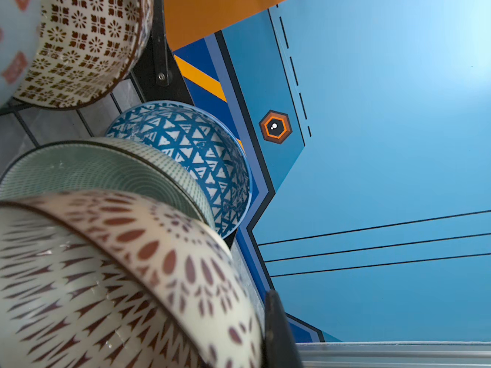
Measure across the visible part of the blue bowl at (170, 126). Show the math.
Physical span ≈ 10.1 cm
Edges: (136, 105), (249, 203)
Span in pixels = √((249 - 136)² + (203 - 105)²) = 150 px
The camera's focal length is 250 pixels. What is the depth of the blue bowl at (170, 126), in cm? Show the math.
Depth = focal length · physical span / span in pixels = 250 · 10.1 / 150 = 16.8 cm
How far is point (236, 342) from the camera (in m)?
0.061
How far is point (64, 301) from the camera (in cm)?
11.2
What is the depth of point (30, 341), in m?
0.103
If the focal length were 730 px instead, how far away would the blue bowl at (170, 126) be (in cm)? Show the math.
Depth = focal length · physical span / span in pixels = 730 · 10.1 / 150 = 49.2 cm
